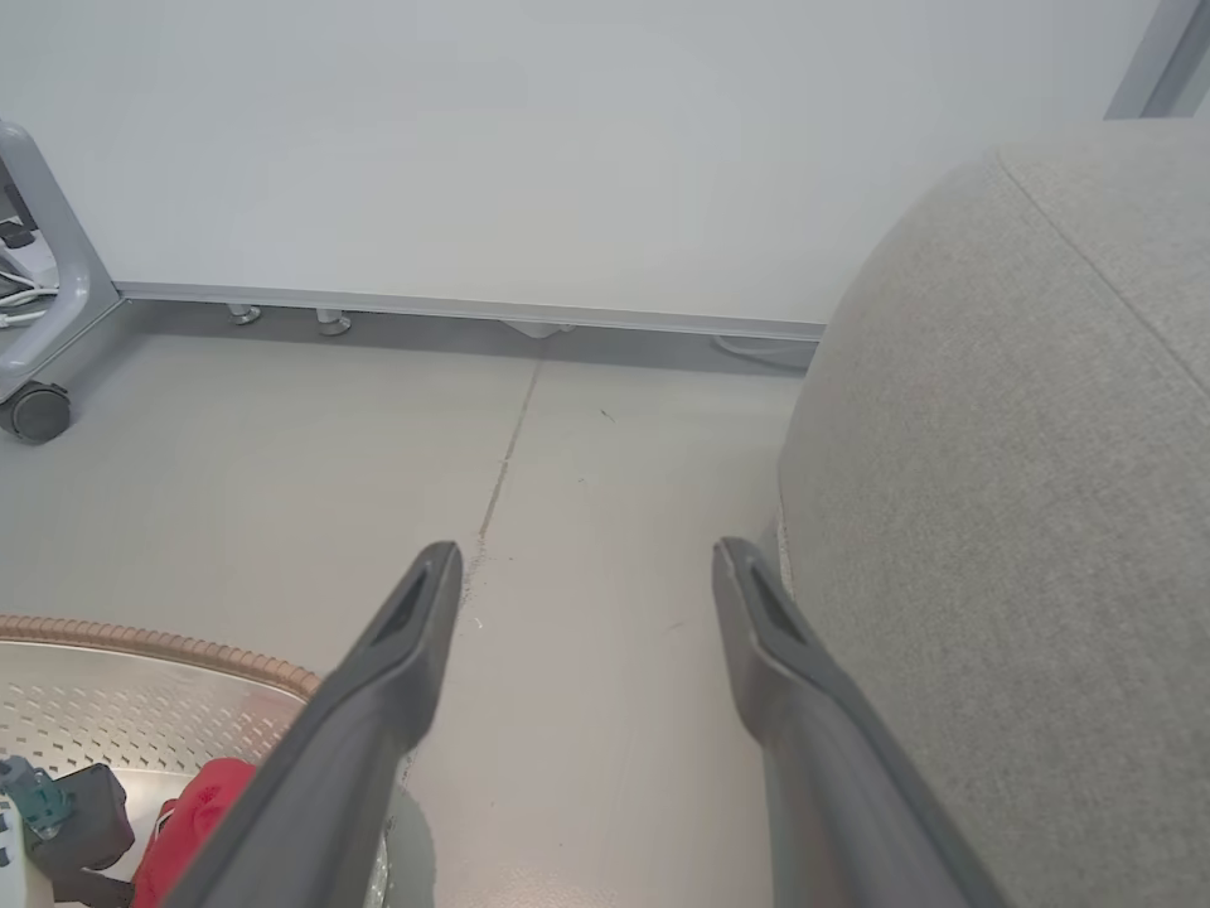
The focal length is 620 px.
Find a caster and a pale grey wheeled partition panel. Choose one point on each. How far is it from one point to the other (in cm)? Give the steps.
Caster: at (29, 411), depth ≈ 58.3 cm
Pale grey wheeled partition panel: at (528, 153), depth ≈ 53.3 cm
Difference across the image ≈ 52.9 cm
Depth difference = 58.3 − 53.3 = 5.0 cm
Total distance = √(difference across the image² + depth difference²) = √(52.9² + 5.0²) = 53.1 cm
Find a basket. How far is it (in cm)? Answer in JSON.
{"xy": [62, 629], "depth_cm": 29.1}
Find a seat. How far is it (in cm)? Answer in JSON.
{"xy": [1097, 443], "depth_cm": 15.1}
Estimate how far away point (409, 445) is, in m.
0.598
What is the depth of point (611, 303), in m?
0.635
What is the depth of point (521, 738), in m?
0.402
